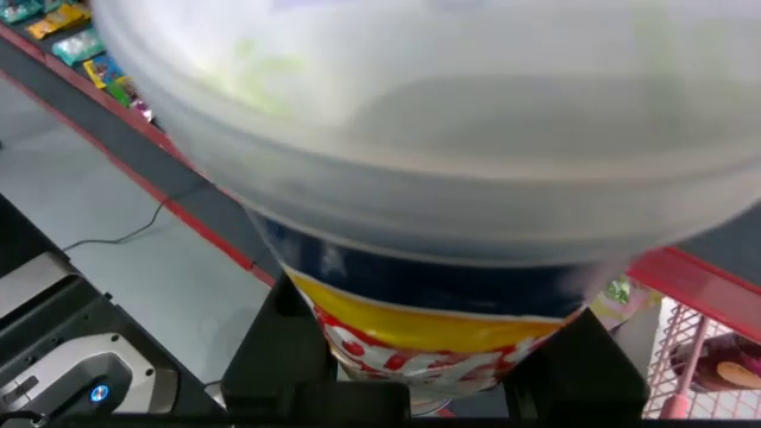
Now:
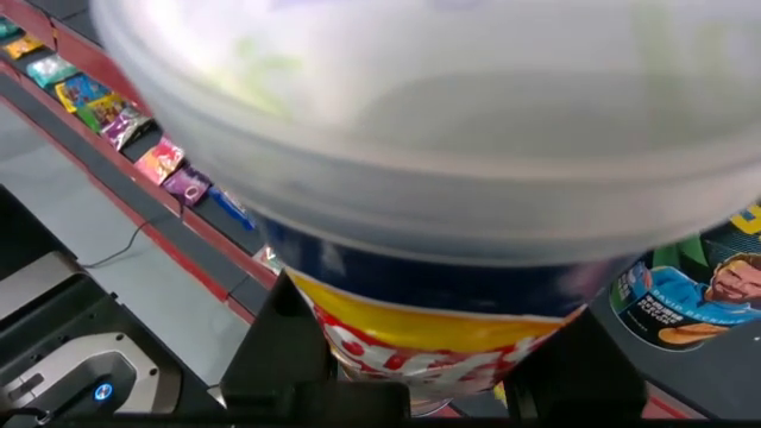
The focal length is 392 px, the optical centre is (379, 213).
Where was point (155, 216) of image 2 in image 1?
[179, 192]
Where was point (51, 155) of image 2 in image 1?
[68, 137]
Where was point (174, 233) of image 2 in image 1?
[196, 207]
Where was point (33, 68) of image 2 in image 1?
[59, 47]
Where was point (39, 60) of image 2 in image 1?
[64, 39]
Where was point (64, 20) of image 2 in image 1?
out of view
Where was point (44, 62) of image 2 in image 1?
[69, 41]
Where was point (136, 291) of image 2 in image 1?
[162, 263]
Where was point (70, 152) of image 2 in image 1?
[88, 133]
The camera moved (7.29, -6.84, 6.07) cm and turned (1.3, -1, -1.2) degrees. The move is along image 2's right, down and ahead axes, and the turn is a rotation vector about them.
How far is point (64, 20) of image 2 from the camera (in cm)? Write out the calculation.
Same point in image 1: out of view, so can't triangulate
Depth by eye ≈ 54.1 cm
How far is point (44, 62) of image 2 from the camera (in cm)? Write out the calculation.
Same point in image 1: (69, 41)
Lens distortion: small
With the camera's turn undone = (69, 41) rotated by (-1.3, 1, 1.2) degrees = (86, 47)
Parallax in x = 86 - 44 = 42 px
Pixels from centre = 86 - 379 = -293 px
Depth = (focal length * move right - pixels from centre * move ahead) / parallax = (392 * 7.29 - (-293) * 6.07) / 42 = (2857.68 - (-1778.51)) / 42 = 4636.19 / 42 = 110.4 cm
